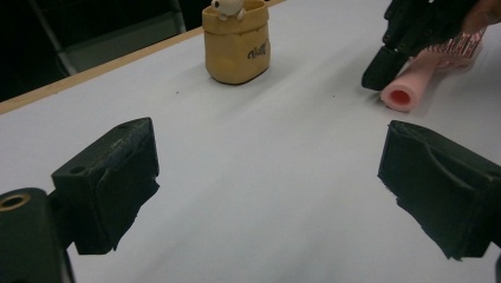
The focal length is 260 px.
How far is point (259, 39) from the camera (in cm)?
29.2
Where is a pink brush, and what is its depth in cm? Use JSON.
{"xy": [446, 56], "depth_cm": 28.1}
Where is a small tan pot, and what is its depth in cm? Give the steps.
Location: (236, 40)
Opposite edges: (235, 17), (240, 83)
Apparent size = √((240 − 235)² + (83 − 17)²) = 66 px
Physical size ≈ 7.1 cm
Depth = focal length × physical size / apparent size = 260 × 7.1 / 66 = 28.0 cm
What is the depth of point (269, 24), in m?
0.479
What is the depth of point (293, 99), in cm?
27.5
